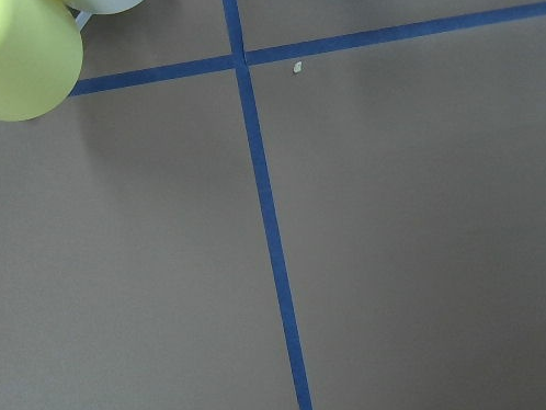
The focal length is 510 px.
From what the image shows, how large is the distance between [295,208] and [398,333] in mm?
118

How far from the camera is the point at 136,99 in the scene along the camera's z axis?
34.6 cm

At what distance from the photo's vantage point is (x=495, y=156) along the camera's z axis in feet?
1.233

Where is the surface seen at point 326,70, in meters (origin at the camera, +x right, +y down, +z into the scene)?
(0.037, -0.094, 0.360)

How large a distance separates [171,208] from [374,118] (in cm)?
15.7

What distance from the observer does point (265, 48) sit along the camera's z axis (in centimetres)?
35.5

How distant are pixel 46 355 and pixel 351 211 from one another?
0.235 meters

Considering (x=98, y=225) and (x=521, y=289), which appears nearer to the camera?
(x=98, y=225)

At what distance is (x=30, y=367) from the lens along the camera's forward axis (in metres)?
0.346

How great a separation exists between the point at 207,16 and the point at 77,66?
0.119 meters

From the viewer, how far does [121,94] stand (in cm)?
34.5

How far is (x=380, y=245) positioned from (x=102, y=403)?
226mm

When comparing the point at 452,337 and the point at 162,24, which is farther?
the point at 452,337

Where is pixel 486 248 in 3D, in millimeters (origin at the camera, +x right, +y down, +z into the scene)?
(156, 32, 378)

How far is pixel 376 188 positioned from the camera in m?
0.367

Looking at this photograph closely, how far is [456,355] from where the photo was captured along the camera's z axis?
37.9cm

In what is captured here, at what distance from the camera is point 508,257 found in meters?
0.380

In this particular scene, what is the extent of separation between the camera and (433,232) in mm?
373

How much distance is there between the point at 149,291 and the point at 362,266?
151 mm

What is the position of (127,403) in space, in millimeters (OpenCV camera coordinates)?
(-102, 139, 354)

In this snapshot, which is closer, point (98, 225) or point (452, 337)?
point (98, 225)
